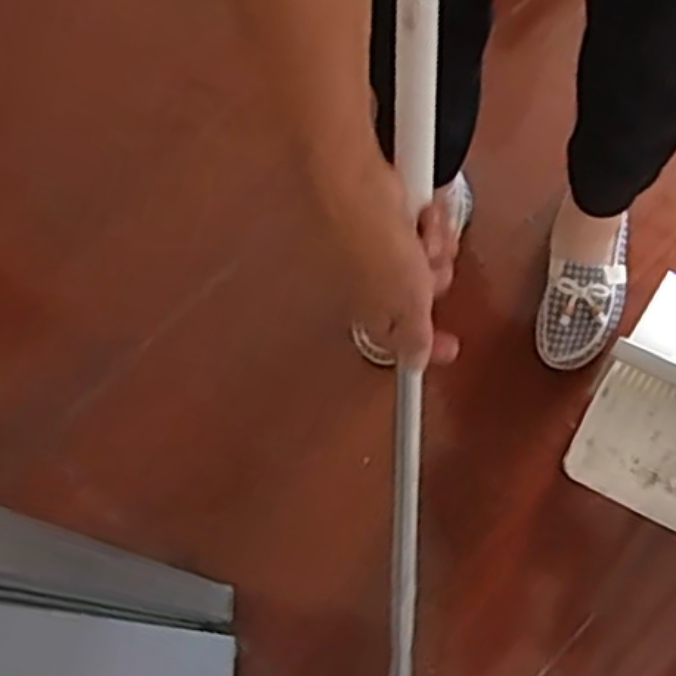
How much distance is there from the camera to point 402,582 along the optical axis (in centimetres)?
64.3

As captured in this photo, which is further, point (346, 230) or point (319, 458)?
point (319, 458)

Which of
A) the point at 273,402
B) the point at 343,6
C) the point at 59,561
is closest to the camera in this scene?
the point at 343,6

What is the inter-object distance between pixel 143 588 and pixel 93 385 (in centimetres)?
28.7

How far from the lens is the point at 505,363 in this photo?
108.4cm

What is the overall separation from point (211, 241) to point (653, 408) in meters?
0.590

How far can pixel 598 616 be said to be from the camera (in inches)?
37.46

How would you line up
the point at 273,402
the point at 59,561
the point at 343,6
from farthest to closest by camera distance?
1. the point at 273,402
2. the point at 59,561
3. the point at 343,6

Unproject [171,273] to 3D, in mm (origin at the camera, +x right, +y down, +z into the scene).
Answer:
(-202, -77, 1201)

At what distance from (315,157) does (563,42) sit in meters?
0.767

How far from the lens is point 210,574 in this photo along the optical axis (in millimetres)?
988

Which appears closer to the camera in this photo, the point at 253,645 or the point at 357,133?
the point at 357,133

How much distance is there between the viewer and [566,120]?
3.681 feet

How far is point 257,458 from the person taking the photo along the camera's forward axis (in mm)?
1036

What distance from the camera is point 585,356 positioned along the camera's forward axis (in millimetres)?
1028

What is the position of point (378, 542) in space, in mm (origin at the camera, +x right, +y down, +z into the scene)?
(48, 236, 1027)

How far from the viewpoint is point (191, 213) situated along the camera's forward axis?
1.228 m

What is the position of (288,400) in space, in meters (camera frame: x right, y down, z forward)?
(-0.053, 0.074, 1.058)

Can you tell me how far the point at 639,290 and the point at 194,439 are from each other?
0.547 metres

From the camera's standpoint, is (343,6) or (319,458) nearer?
(343,6)

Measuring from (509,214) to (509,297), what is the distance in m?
0.108

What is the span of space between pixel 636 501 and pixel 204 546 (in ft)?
1.591

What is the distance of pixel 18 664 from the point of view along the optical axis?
93.6 cm
